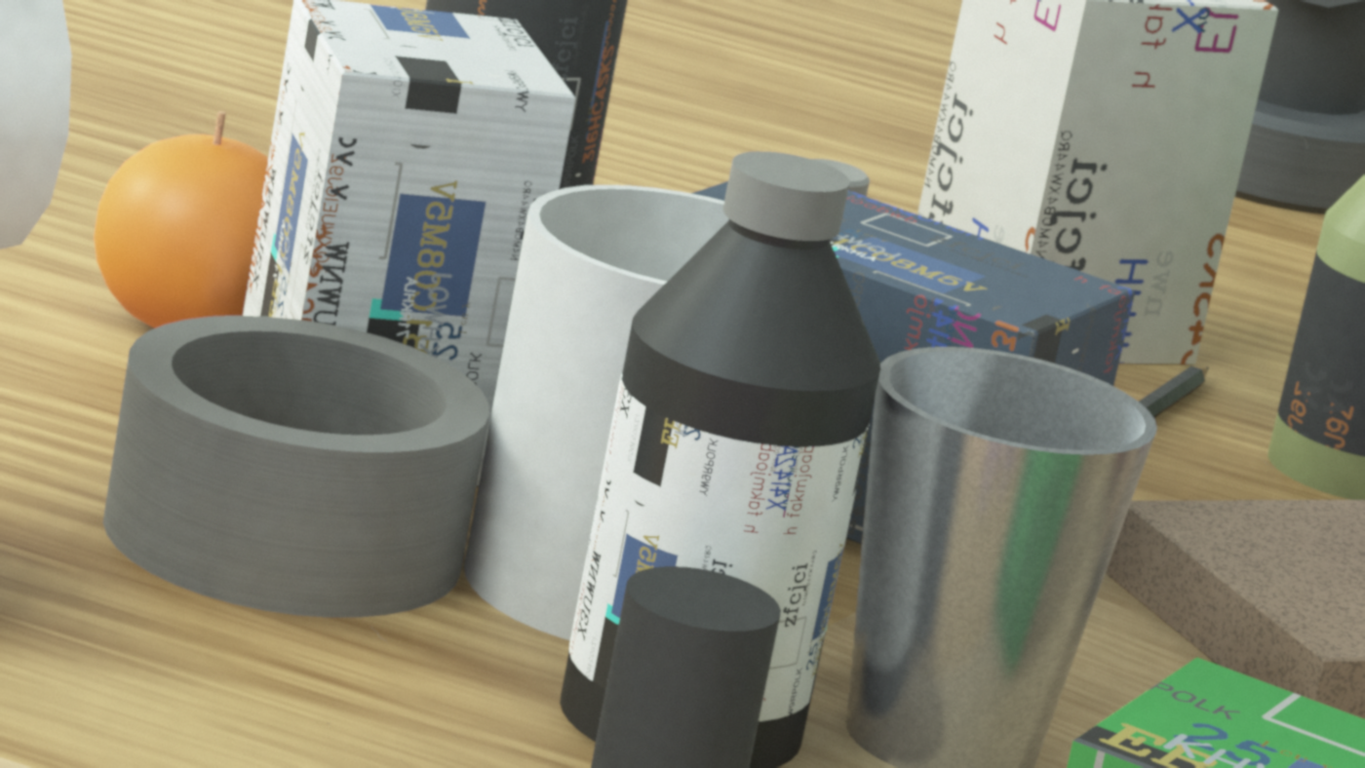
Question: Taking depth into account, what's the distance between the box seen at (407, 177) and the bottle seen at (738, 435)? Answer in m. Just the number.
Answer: 0.19

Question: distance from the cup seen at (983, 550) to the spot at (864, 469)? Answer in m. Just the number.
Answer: 0.18

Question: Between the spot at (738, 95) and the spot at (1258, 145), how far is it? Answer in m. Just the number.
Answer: 0.20

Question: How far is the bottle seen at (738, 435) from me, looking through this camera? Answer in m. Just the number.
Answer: 1.17

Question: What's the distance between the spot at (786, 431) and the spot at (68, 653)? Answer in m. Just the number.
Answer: 0.19

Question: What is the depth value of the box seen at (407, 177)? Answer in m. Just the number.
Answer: 1.32

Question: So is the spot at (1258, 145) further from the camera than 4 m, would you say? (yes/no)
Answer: No.

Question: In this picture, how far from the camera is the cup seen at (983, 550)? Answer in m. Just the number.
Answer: 1.19

